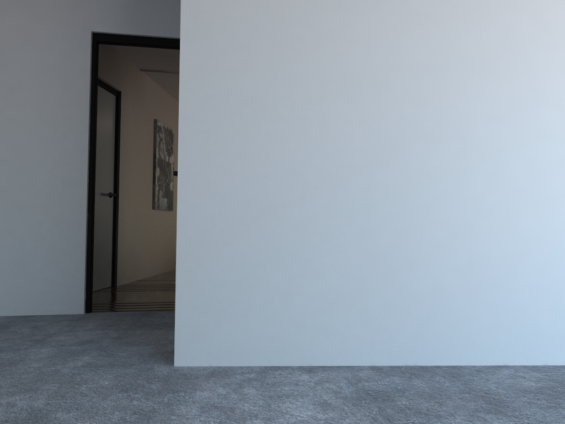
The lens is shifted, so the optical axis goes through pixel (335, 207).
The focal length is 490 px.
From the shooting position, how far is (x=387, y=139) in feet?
7.57

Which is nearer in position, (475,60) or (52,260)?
(475,60)

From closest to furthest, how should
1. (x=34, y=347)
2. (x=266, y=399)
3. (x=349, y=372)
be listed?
1. (x=266, y=399)
2. (x=349, y=372)
3. (x=34, y=347)

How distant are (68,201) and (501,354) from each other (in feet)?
10.2

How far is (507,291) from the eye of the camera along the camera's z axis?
230 cm

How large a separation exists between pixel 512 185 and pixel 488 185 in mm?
117

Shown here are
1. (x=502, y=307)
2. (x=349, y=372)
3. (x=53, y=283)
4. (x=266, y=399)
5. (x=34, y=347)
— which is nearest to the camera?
(x=266, y=399)

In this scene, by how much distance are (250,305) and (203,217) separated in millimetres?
463

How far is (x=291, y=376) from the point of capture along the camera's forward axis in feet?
6.85

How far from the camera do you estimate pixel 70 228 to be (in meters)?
3.54

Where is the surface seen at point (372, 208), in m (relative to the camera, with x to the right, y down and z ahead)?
(0.17, 0.01, 2.29)

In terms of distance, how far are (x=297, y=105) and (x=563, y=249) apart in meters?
1.44

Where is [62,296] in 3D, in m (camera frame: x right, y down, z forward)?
(-1.98, 0.65, 3.52)

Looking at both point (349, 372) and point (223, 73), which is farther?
point (223, 73)

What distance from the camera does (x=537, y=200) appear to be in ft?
7.60

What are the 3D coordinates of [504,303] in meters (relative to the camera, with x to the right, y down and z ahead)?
(0.79, 0.46, 2.29)

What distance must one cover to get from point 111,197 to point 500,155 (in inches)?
166

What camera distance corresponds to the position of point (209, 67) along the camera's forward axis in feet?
7.53

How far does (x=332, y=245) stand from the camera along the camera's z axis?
7.47 ft

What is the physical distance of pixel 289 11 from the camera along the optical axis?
2316 millimetres

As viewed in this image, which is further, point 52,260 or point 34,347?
point 52,260

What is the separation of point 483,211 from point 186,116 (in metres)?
1.47

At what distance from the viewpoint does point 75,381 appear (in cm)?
201
